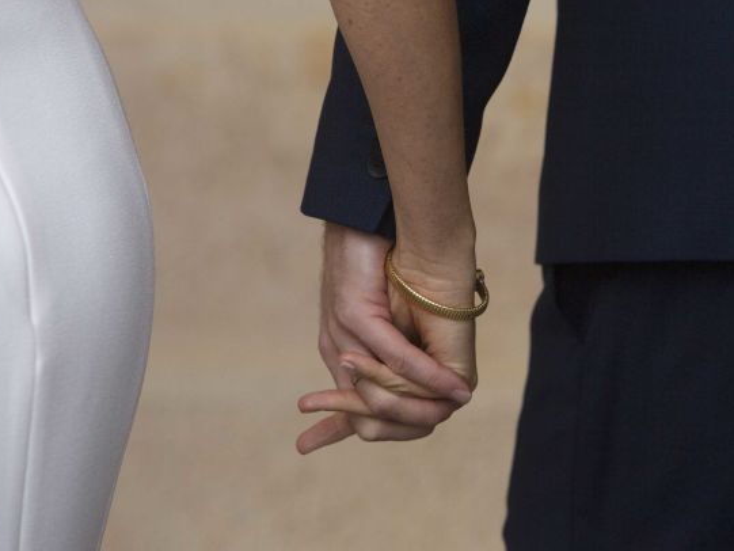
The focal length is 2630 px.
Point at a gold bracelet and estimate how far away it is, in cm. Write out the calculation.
Position in the image: (432, 303)
Edge pixels: (385, 274), (485, 310)
Apparent span = sqrt((485 - 385)^2 + (310 - 274)^2) = 106 px
Actual span ≈ 6.4 cm
Depth = focal length * actual span / apparent span = 2630 * 6.4 / 106 = 158.8 cm
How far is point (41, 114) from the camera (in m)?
1.350
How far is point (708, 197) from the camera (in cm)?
152.7
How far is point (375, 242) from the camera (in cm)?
163.6
